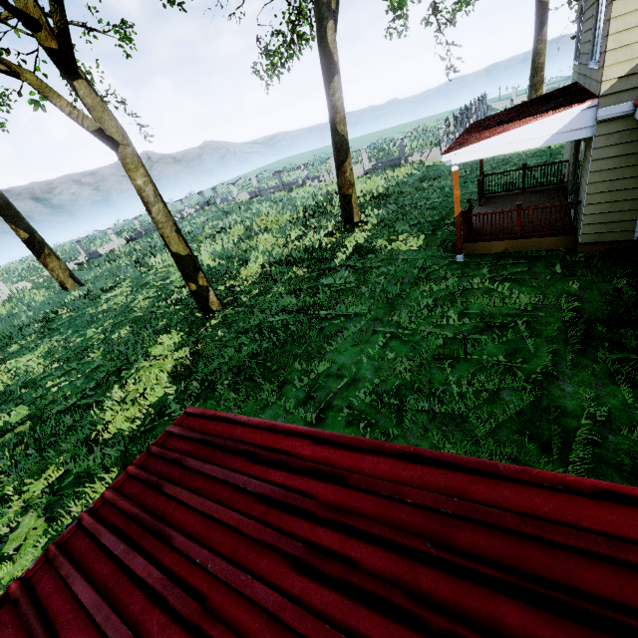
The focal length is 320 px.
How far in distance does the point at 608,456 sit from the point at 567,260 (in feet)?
19.7

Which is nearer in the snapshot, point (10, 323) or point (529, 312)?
point (529, 312)

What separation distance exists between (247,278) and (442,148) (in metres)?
20.0

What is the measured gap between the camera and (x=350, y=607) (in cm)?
100

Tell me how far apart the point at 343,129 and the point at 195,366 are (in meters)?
11.6

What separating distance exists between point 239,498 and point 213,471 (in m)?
0.28

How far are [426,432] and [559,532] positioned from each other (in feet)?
15.4

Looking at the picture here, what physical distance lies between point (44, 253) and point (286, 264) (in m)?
16.9

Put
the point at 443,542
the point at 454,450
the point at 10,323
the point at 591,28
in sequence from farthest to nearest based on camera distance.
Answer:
the point at 10,323 > the point at 591,28 > the point at 454,450 > the point at 443,542

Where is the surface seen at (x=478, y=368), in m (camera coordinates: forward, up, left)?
(6.18, -0.96, -3.08)

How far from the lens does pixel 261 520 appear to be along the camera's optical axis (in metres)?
1.38

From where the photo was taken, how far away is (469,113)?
32.7 meters

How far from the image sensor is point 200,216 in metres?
32.8

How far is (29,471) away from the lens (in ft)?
23.4

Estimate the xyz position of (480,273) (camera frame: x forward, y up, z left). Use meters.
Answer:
(9.08, 1.29, -4.61)

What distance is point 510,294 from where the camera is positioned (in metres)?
7.87

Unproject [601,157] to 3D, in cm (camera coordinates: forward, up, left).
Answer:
(715, 363, -634)

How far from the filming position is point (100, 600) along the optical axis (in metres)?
1.34

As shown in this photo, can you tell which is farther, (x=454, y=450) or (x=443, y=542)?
(x=454, y=450)

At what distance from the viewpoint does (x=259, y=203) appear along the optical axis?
30.4 m

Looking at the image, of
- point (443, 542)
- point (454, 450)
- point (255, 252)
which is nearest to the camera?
point (443, 542)

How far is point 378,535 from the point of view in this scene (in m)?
1.13

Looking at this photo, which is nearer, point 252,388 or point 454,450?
point 454,450
